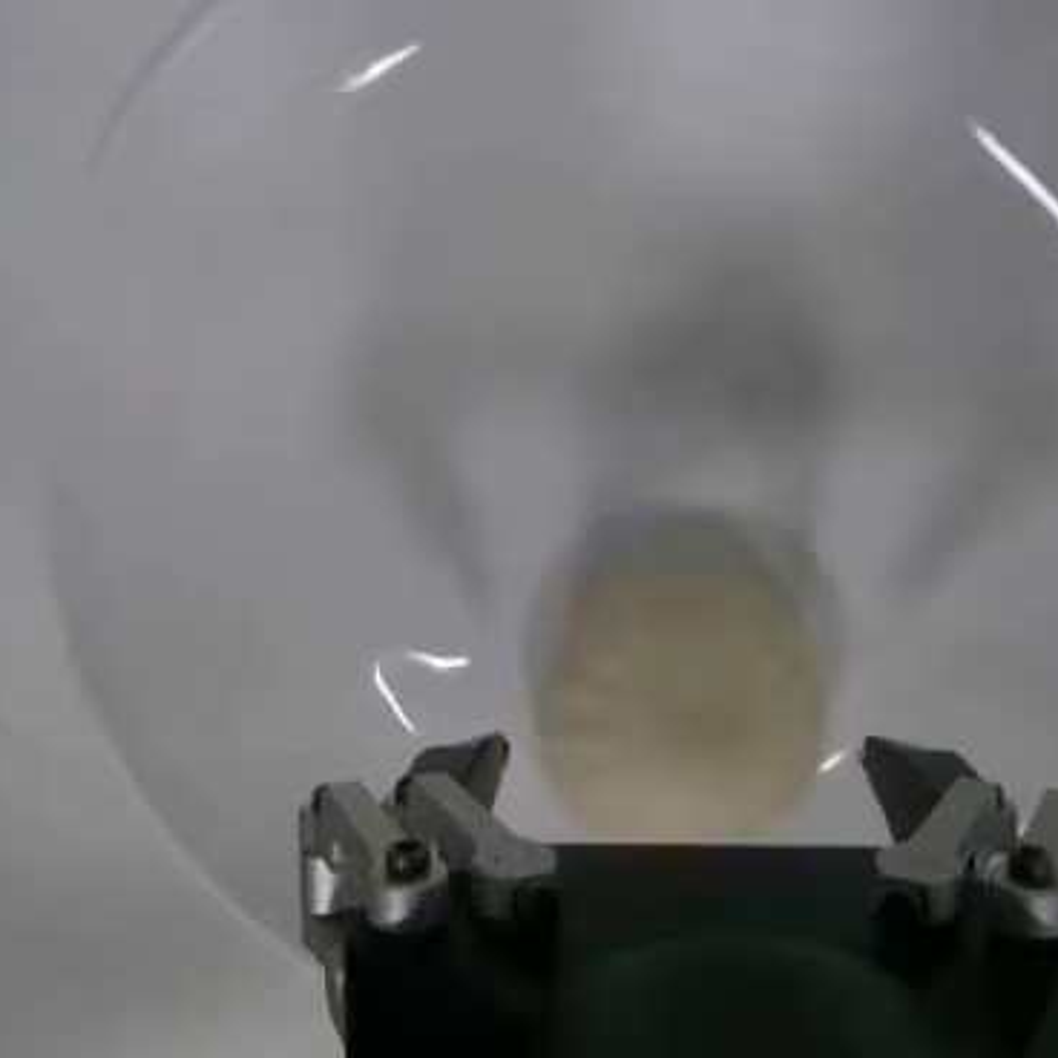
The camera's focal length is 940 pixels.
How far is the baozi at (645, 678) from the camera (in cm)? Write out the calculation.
Physical size: about 8.2 cm
Edges: (539, 678), (823, 678)
Size in pixels = 823 - 539 = 284 px
Depth = focal length * physical size / size in pixels = 940 * 8.2 / 284 = 27.1 cm
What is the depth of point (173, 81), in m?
0.256
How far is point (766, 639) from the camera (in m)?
0.272
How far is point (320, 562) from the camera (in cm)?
26.4
